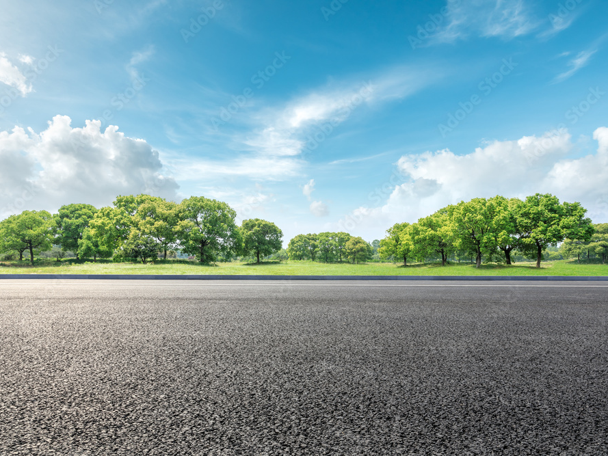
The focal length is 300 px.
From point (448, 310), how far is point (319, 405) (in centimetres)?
585

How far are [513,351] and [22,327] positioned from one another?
824 centimetres

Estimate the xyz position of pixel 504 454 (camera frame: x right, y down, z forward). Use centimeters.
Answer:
(137, 156, 216)

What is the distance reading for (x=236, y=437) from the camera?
7.25 feet

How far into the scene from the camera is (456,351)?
4.41m

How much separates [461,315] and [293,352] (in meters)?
4.61

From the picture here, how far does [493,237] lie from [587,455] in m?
40.5

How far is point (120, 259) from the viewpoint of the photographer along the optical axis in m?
37.5

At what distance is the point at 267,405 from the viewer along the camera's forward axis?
8.86 feet

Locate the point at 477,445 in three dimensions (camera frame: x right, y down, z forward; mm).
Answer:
(1237, 1559, 2232)

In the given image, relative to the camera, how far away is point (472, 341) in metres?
4.90

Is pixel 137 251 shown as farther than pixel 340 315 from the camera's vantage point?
Yes

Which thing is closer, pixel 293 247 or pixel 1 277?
pixel 1 277

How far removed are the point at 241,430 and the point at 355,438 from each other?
33.9 inches

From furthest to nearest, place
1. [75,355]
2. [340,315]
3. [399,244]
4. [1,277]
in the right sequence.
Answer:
[399,244], [1,277], [340,315], [75,355]

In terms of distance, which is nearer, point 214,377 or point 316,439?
point 316,439

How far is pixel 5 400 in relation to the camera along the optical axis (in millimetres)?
2726

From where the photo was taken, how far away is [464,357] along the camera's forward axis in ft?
13.6

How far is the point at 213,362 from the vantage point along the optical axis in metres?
3.75

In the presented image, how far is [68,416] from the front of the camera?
248cm

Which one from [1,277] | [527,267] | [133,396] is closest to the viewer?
[133,396]

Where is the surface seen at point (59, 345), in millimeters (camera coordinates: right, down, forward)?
(-3663, 1769, 4372)

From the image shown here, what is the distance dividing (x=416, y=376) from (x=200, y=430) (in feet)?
7.74
